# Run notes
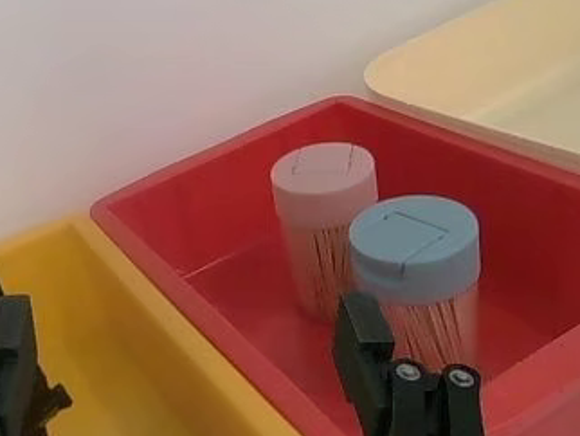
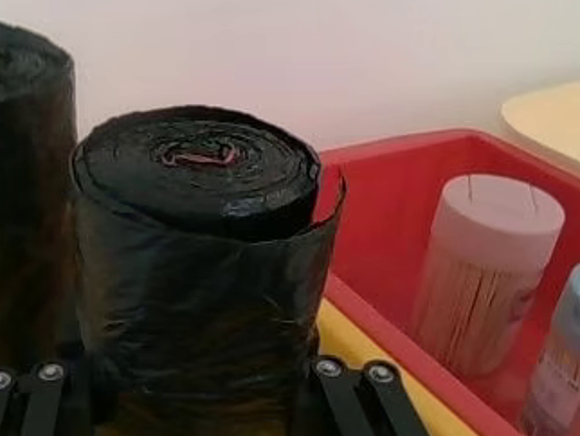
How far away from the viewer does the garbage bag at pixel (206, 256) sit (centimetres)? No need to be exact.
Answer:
13 cm.
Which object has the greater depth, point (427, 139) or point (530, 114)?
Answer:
Point (530, 114).
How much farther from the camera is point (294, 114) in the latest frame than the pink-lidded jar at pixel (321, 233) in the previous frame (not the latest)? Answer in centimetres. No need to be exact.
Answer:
8 cm.
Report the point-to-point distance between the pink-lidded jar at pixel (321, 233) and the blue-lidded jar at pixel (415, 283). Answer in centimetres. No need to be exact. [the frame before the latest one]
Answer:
8 cm.
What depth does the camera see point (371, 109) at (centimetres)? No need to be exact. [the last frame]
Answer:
48 cm.
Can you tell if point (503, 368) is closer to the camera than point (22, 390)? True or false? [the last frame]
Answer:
False.
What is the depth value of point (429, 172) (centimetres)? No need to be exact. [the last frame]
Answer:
44 cm.
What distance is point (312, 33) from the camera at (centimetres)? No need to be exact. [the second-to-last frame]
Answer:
53 cm.
